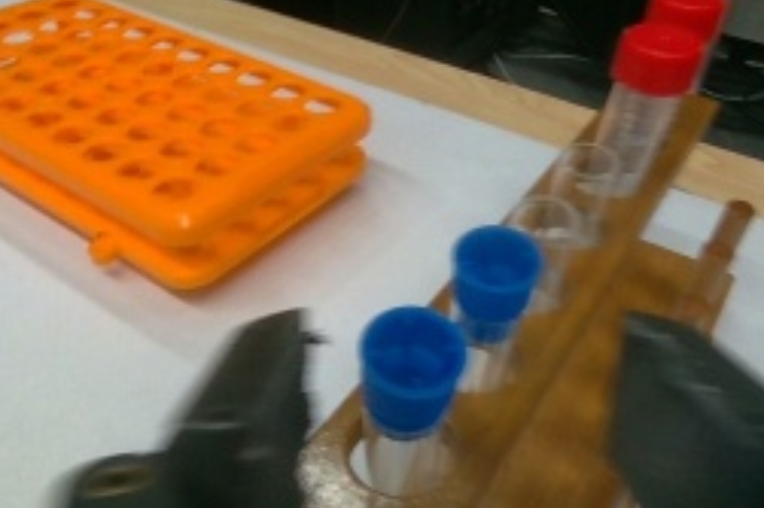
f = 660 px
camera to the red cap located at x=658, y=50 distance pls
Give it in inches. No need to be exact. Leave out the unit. 6
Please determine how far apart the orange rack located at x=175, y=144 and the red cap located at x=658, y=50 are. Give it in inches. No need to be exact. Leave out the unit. 8
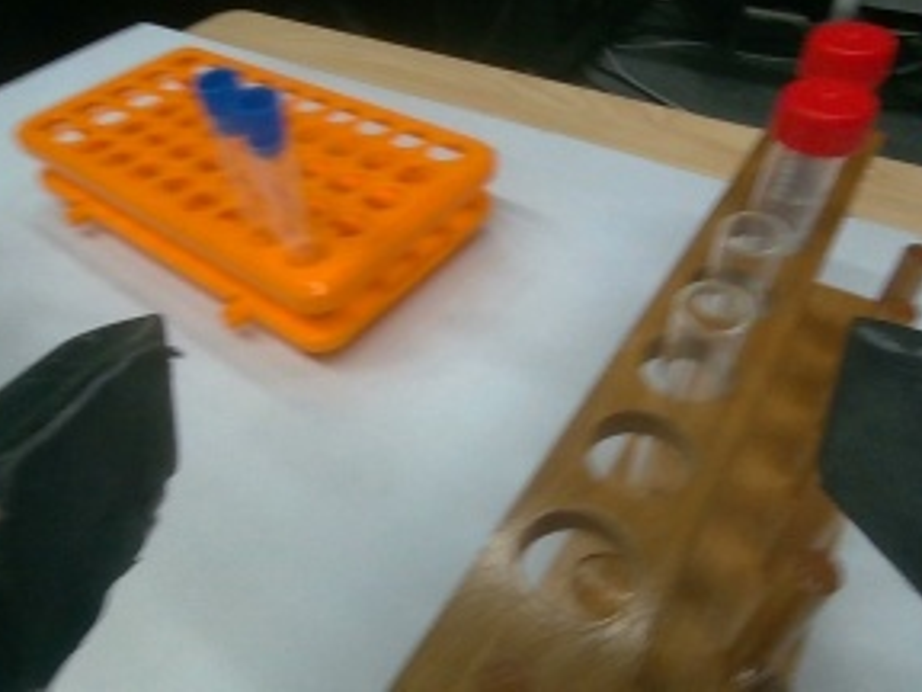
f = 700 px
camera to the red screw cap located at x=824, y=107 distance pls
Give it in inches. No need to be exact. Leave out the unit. 6
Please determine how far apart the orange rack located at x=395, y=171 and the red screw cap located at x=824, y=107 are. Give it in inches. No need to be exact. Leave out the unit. 7
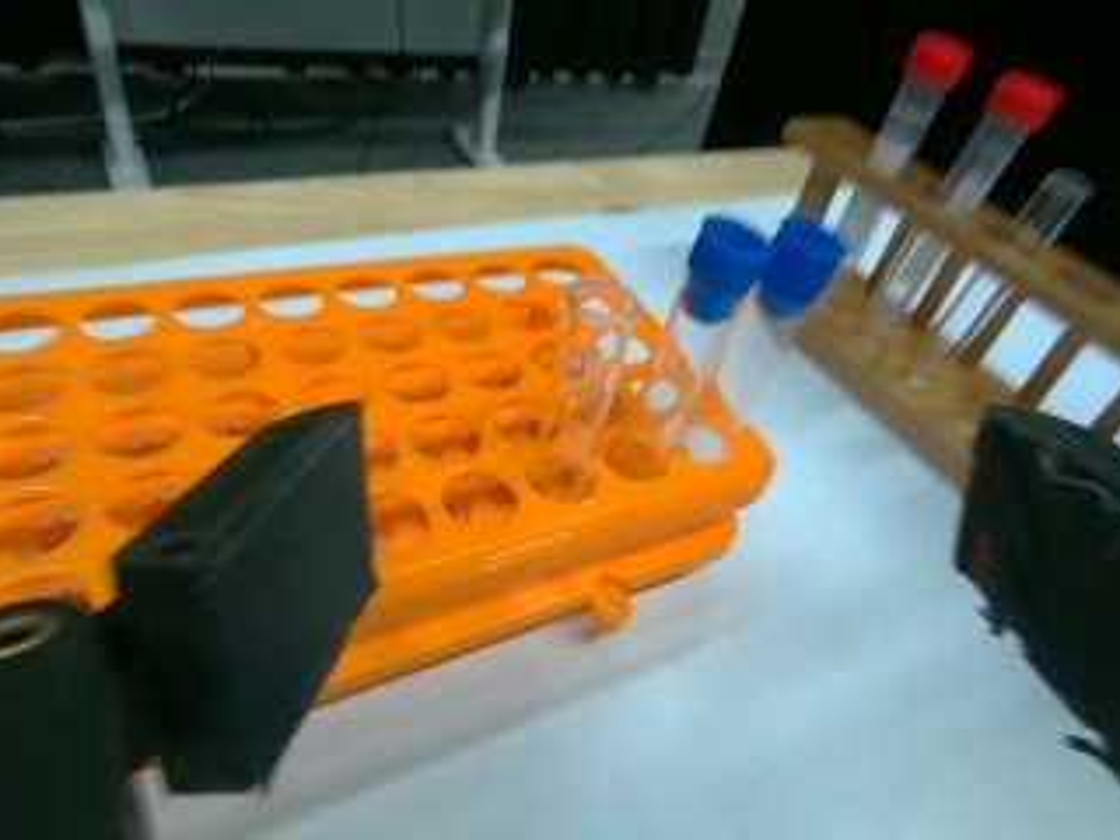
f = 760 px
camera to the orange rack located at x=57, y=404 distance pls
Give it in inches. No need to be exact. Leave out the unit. 7
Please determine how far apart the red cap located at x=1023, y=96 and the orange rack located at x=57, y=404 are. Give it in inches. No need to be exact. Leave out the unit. 12
